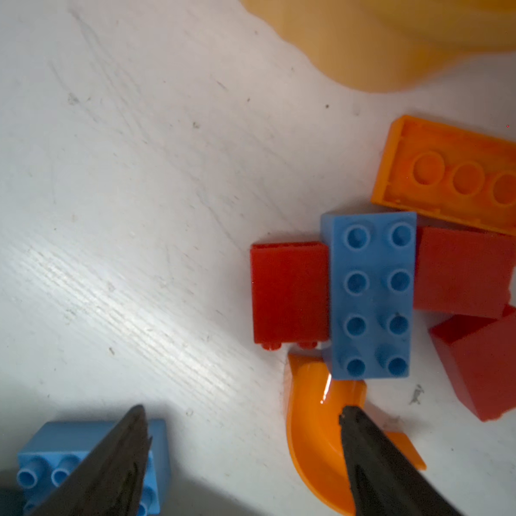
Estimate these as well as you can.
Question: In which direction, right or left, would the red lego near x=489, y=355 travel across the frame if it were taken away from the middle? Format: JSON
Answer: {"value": "right"}

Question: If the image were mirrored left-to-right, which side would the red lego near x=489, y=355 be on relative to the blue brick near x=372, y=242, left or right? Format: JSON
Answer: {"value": "left"}

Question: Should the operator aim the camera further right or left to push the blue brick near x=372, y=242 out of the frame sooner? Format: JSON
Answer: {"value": "left"}

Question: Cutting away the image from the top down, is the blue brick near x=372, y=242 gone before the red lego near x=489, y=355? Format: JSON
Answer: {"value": "yes"}

